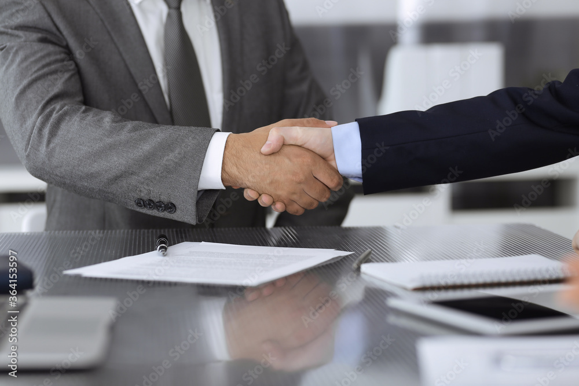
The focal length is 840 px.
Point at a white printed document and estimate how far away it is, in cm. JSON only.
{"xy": [214, 263], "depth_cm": 95.9}
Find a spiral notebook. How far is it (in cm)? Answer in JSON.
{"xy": [468, 272], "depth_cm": 87.8}
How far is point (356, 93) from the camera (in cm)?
275.5
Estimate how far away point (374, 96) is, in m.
2.750
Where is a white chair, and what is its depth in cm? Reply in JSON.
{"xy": [440, 74], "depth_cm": 265.4}
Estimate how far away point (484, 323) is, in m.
0.728
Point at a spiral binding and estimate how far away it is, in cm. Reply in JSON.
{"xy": [495, 278], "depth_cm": 85.8}
